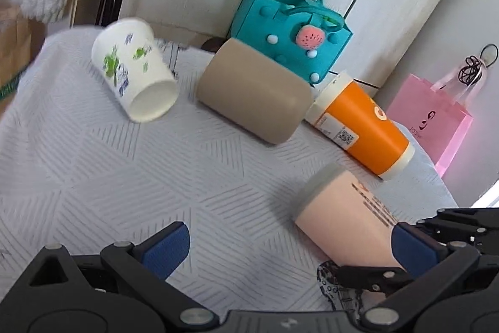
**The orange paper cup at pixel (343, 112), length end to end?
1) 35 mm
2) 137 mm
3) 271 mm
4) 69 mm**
2) 137 mm

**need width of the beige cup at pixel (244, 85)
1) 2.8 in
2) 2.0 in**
1) 2.8 in

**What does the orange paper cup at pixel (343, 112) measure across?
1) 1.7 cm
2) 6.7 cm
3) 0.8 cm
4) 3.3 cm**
2) 6.7 cm

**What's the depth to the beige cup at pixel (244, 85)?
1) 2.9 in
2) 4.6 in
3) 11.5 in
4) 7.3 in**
3) 11.5 in

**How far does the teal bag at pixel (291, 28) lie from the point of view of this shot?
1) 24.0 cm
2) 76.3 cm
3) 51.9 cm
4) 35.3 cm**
2) 76.3 cm

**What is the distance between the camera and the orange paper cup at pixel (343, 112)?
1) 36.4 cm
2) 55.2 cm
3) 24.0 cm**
1) 36.4 cm

